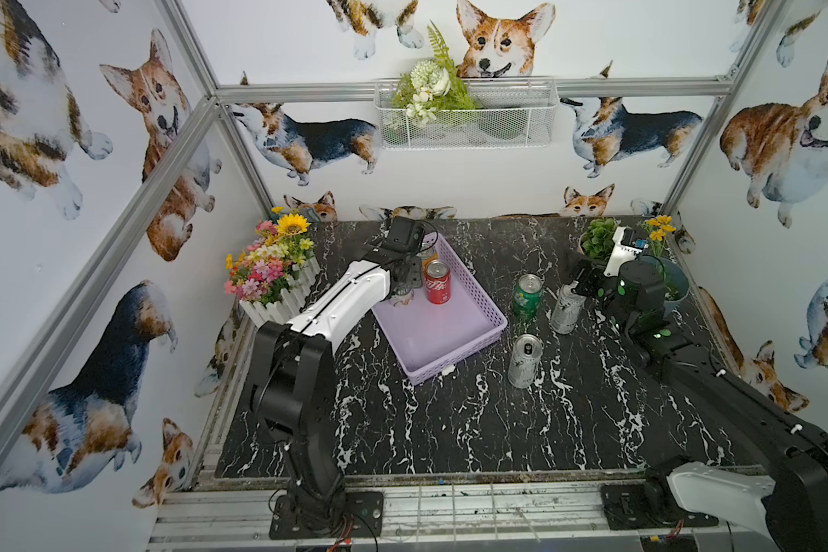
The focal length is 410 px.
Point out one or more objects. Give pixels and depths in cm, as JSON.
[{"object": "orange soda can", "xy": [428, 251], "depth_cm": 101.3}, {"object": "green soda can", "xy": [527, 298], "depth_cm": 95.5}, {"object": "lilac perforated plastic basket", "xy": [432, 338], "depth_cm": 106.4}, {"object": "red cola can", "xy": [438, 272], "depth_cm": 97.5}, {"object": "green artificial succulent plant", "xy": [598, 240], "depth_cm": 99.8}, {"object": "colourful artificial flower bouquet", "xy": [260, 273], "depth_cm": 89.3}]
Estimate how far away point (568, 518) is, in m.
0.75
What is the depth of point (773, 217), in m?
0.87
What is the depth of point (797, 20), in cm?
79.9
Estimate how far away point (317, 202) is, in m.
1.22
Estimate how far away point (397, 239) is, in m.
0.73
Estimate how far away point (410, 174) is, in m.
1.16
